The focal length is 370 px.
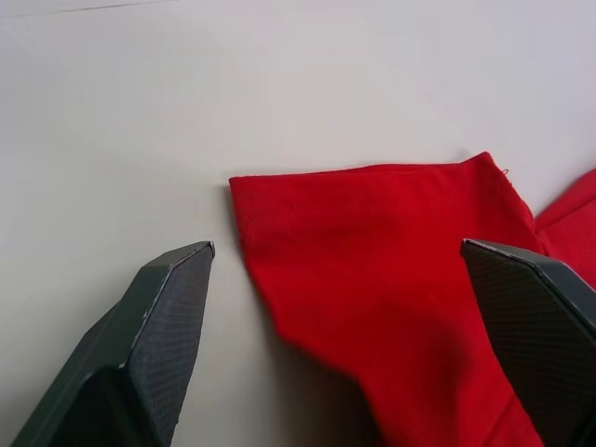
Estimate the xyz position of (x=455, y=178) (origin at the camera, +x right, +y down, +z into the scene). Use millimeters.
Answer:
(62, -18, 144)

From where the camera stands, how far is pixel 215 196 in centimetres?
11.3

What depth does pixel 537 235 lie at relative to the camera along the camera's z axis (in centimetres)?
14.8

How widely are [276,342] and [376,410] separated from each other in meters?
0.033

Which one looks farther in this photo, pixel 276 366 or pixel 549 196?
pixel 549 196

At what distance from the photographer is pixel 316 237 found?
0.356 feet

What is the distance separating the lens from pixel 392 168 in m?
0.133

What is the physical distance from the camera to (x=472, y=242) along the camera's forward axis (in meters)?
0.092

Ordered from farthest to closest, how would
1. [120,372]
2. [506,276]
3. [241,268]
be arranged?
1. [241,268]
2. [506,276]
3. [120,372]

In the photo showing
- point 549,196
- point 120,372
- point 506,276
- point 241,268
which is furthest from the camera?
point 549,196

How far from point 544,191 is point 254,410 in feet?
0.513

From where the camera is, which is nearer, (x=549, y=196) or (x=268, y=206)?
(x=268, y=206)

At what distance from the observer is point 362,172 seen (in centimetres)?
12.8

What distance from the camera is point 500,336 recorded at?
0.081 metres

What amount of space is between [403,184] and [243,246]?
0.062 metres

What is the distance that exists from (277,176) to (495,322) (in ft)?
0.233

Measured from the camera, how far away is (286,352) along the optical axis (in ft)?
0.326

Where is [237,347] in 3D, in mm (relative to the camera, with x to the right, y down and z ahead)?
(-16, 33, 95)

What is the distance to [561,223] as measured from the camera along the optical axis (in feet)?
0.514

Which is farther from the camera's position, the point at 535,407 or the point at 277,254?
the point at 277,254

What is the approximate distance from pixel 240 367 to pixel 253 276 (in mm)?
25

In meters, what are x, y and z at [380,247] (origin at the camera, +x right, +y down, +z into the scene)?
(0.026, 0.008, 0.115)

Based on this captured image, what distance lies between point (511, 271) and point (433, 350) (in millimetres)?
27
